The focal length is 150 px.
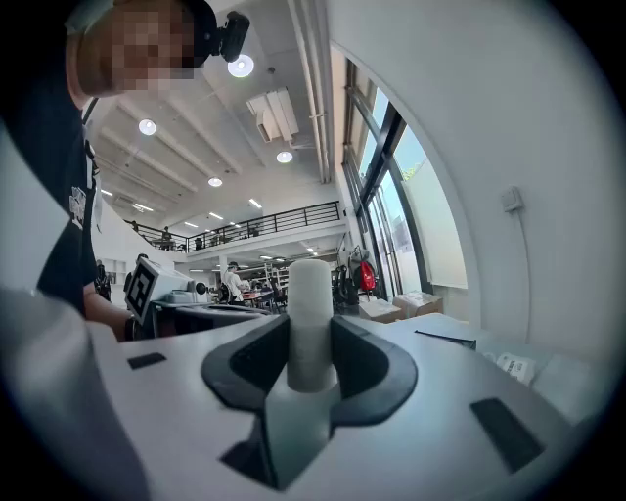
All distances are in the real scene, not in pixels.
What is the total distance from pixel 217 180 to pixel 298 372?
20.908 ft

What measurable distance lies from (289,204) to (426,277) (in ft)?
16.859

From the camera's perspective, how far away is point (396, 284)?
227.8 cm

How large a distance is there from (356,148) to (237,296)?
4708 millimetres

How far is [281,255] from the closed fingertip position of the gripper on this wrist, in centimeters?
596.7

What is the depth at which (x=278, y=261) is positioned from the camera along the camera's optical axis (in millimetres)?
5859

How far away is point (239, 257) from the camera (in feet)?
19.385

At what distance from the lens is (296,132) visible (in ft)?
12.498

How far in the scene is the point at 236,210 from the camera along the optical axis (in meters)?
5.792

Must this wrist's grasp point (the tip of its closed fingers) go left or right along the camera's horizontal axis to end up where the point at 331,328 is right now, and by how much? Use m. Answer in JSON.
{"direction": "right", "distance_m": 0.020}

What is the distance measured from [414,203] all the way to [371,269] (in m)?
1.880

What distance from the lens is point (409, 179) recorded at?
1533 millimetres

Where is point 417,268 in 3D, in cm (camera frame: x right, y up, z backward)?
(136.4, -30.6, -168.7)

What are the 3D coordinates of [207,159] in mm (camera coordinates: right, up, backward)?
(-3945, 3210, -4422)

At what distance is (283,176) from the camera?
558.6 centimetres

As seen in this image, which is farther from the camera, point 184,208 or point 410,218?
point 184,208

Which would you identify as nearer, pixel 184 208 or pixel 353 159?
pixel 353 159

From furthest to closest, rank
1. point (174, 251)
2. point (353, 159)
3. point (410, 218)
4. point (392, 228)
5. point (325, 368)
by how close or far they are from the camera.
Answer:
point (174, 251)
point (353, 159)
point (392, 228)
point (410, 218)
point (325, 368)

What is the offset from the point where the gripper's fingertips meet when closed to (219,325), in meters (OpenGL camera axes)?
(-0.082, -0.024, -0.011)

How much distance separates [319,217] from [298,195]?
1.241 meters

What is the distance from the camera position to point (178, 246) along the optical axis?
5618 mm

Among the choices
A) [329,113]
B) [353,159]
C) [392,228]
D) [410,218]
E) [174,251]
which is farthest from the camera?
[174,251]

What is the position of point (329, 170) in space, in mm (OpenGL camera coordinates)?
(618, 2808, -5211)

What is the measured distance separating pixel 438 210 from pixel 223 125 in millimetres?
5518

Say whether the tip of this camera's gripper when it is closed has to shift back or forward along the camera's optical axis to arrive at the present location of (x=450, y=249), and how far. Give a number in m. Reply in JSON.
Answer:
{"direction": "forward", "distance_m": 0.979}

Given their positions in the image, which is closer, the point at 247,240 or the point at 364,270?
the point at 364,270

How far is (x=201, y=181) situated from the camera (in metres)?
5.215
